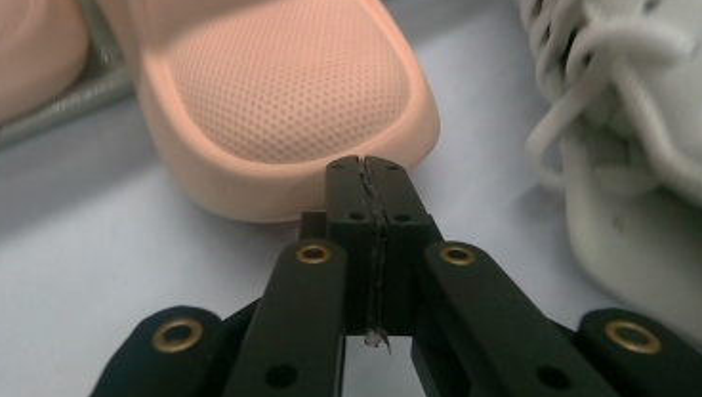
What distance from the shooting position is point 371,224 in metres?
0.083

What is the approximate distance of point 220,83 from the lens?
0.414ft

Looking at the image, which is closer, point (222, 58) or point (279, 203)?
point (279, 203)

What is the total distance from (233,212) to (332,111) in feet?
0.138

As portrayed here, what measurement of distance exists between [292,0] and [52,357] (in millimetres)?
139

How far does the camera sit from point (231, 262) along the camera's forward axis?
13.2cm

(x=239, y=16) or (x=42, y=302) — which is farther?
(x=239, y=16)

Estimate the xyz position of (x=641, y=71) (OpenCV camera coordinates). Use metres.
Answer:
(0.059, -0.026, 0.086)

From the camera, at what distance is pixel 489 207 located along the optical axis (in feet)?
0.481

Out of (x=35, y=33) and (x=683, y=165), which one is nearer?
(x=683, y=165)

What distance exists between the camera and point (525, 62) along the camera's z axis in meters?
0.189

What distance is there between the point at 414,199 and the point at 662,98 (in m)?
0.050

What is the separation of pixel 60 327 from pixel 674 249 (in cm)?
17.7

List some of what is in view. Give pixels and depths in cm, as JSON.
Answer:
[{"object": "laced white sneaker", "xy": [634, 107], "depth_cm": 8.6}, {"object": "pink slipper", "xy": [292, 96], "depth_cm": 12.5}]

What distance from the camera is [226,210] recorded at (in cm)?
12.2

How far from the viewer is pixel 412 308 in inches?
3.37

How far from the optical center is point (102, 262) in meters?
0.130

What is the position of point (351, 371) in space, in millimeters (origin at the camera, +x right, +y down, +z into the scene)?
(0, 49, 116)
